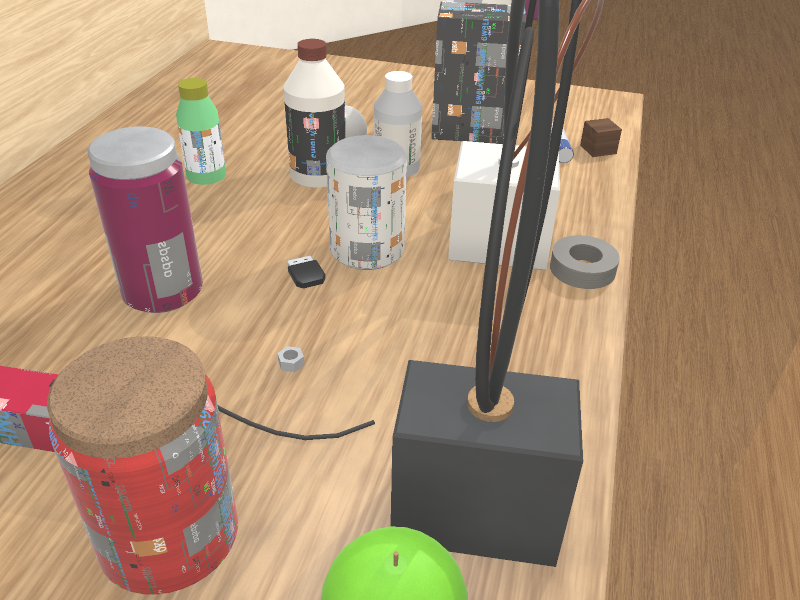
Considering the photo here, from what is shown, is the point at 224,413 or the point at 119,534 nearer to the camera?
the point at 119,534

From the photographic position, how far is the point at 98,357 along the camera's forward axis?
428 mm

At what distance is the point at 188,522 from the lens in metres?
0.434

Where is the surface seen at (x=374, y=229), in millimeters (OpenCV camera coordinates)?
(-24, -65, 705)

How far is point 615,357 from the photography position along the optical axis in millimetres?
646

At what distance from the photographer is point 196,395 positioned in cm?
40.8

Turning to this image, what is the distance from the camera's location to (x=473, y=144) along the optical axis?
2.462 feet

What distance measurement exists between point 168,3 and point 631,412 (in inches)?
48.27

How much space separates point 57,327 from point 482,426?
0.414 m

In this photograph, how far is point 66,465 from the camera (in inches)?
15.74

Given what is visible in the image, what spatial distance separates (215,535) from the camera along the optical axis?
0.461 metres

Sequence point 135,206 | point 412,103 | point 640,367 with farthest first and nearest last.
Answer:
point 640,367, point 412,103, point 135,206

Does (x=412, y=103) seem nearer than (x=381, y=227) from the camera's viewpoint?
No

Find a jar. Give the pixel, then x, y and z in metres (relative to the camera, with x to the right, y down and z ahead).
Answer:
(145, 462), at (-0.132, 0.084, 0.393)

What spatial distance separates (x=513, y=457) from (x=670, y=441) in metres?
1.306

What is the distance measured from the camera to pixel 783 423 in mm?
1262

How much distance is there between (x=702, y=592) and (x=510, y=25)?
1.173 m

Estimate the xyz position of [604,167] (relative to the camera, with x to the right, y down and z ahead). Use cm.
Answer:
(24.5, -15.9, 91.2)
